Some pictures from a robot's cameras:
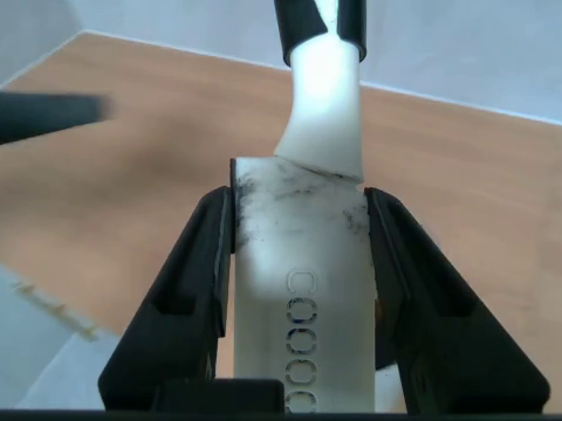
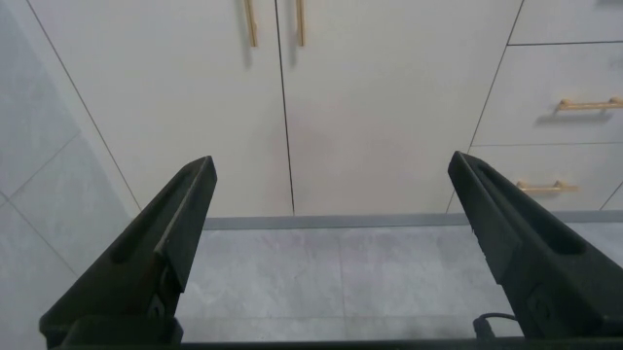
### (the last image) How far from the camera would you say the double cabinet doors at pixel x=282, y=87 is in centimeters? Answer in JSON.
{"answer_cm": 61.7}

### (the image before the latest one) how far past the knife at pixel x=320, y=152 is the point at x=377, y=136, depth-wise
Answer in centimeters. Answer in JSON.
{"answer_cm": 55.0}

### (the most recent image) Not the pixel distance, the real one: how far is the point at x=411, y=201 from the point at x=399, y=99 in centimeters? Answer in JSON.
{"answer_cm": 31.4}

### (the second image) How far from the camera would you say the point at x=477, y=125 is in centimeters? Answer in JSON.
{"answer_cm": 68.9}

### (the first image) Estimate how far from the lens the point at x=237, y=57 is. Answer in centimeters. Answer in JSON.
{"answer_cm": 81.5}

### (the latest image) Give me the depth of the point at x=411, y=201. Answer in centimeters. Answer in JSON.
{"answer_cm": 84.2}

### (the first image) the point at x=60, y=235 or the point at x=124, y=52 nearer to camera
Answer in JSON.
{"answer": "point at x=60, y=235"}

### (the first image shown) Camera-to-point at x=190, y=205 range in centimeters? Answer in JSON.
{"answer_cm": 62.2}

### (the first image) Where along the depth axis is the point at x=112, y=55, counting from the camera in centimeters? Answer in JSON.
{"answer_cm": 93.5}

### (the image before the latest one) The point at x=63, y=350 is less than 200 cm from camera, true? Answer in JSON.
{"answer": true}

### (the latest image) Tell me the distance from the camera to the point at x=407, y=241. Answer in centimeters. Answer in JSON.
{"answer_cm": 93.6}

